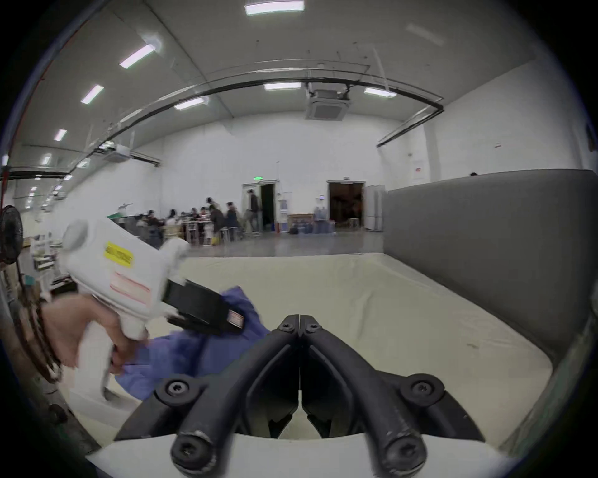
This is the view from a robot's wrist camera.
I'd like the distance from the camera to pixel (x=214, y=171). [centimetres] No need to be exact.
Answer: 673 cm
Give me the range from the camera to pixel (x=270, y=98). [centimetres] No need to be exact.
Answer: 534 cm
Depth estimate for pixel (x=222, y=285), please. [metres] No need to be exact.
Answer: 0.86 m
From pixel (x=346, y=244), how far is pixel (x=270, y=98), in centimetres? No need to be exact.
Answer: 605 cm
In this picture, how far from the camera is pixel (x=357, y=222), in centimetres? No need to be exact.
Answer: 777 cm
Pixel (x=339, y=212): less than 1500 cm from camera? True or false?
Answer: true
